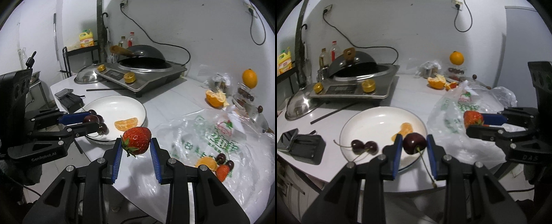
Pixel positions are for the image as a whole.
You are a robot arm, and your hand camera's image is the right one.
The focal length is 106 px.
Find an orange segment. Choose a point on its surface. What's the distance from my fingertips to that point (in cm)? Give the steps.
Where the fingertips would meet: pixel (413, 138), depth ≈ 13.1 cm
Orange segment: pixel (405, 129), depth ≈ 21.9 cm
Forward = object depth - fingertip depth = 21.9 - 13.1 = 8.8 cm
Right of the fingertips ≈ -1.8 cm
Down from the fingertips ≈ 0.3 cm
Total distance = sqrt(forward^2 + right^2 + down^2) = sqrt(8.8^2 + (-1.8)^2 + 0.3^2) = 9.0 cm
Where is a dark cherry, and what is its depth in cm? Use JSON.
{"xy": [414, 143], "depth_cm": 10.8}
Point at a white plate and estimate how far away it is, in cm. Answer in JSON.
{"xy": [373, 119], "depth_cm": 25.9}
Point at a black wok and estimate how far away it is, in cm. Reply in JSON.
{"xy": [362, 70], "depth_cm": 37.6}
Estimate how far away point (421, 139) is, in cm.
11.1
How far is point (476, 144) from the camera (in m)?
0.228
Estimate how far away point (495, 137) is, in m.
0.094
